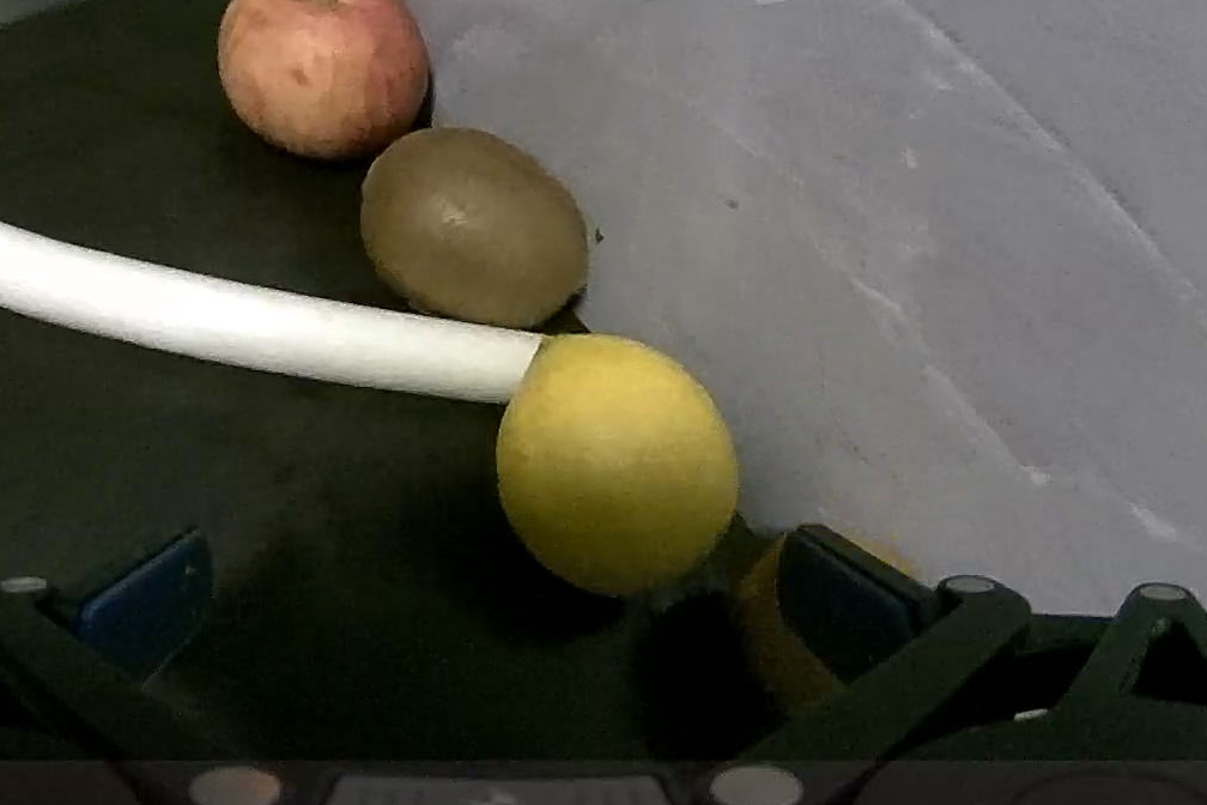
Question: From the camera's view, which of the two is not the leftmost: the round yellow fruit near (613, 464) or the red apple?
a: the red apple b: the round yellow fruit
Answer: b

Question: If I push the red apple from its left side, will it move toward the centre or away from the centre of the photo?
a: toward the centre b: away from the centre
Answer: a

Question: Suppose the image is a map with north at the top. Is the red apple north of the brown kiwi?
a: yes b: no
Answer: a

